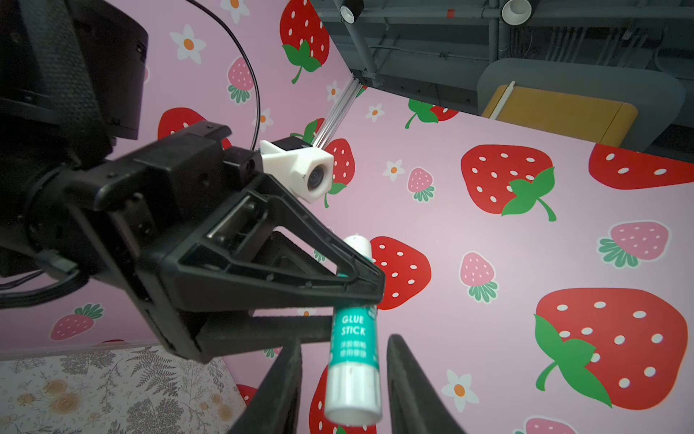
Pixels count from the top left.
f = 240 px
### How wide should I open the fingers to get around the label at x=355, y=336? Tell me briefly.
Measured across, the label at x=355, y=336 comes to 1.9 cm.

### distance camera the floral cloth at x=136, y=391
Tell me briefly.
From where the picture was taken, the floral cloth at x=136, y=391 is about 53.8 cm away.

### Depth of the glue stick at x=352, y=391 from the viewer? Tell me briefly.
The range from the camera to the glue stick at x=352, y=391 is 8.5 cm.

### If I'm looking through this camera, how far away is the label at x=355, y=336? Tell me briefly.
The estimated depth of the label at x=355, y=336 from the camera is 9.6 cm.

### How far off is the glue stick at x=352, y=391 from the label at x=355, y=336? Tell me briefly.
The 3D distance between the label at x=355, y=336 and the glue stick at x=352, y=391 comes to 1.7 cm.

